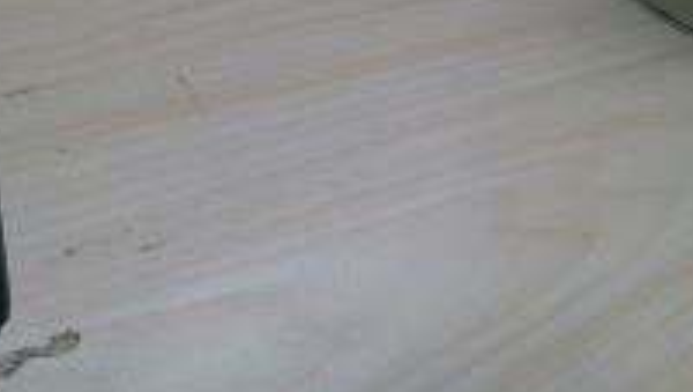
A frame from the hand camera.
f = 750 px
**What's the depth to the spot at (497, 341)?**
Roughly 18.4 cm.

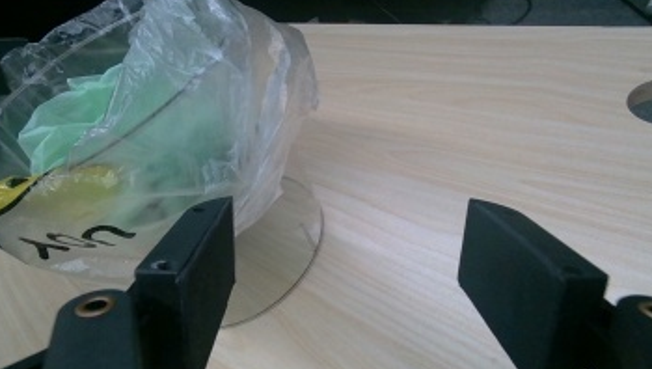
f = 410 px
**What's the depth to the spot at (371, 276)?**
Roughly 26.0 cm.

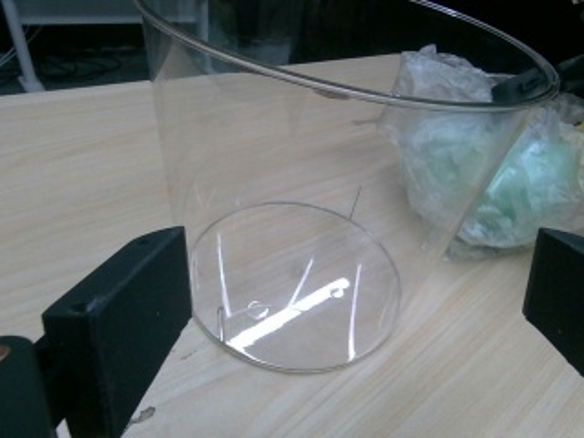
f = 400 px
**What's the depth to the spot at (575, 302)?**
Roughly 7.8 cm.

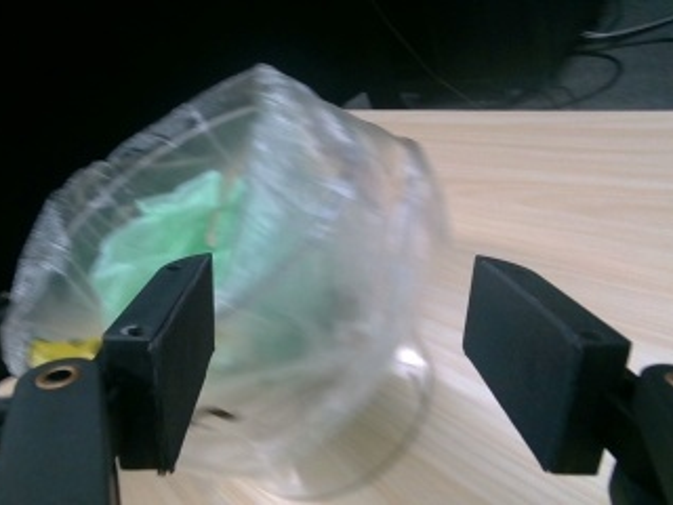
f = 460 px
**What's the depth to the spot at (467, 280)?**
Roughly 31.5 cm.

